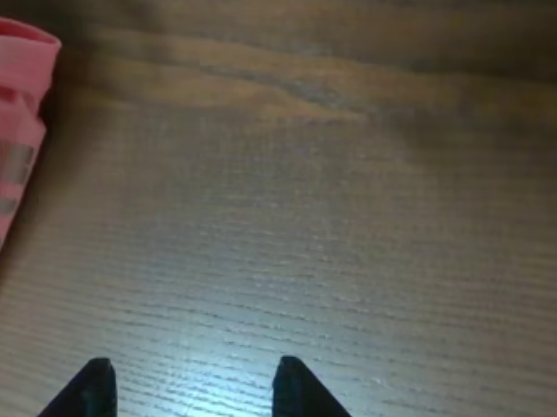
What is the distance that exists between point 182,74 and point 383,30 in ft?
0.28

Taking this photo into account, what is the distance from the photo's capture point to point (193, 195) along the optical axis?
23.7 centimetres

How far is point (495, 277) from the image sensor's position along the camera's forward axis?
21.5 centimetres

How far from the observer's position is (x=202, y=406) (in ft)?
0.77

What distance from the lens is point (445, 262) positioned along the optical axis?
0.715ft

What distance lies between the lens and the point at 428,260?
8.62 inches

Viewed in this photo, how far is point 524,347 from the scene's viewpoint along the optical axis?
0.21 metres

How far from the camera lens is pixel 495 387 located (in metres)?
0.21

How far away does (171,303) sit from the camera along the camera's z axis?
23.8 cm

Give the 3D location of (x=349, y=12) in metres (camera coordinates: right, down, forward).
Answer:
(0.028, -0.080, 0.226)

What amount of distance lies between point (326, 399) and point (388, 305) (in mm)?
147

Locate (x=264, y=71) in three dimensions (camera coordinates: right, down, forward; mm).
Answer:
(-7, -58, 232)

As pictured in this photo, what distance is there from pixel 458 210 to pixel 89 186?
15.8 centimetres

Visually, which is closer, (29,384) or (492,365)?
(492,365)

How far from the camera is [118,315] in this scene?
24.2 cm

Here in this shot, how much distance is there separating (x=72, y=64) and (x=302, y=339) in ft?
0.54

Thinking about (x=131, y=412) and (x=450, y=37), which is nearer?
(x=450, y=37)

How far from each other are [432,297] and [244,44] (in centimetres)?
12.8

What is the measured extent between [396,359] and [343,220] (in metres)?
0.06

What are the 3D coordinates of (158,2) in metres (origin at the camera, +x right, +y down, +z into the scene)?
(-0.055, -0.094, 0.241)

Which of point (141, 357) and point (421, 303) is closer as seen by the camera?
point (421, 303)
